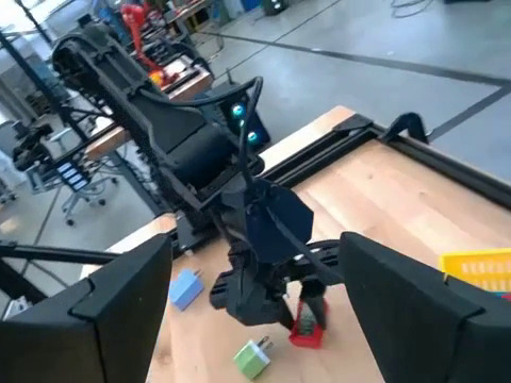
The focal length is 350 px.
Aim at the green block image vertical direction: down
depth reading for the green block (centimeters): 41
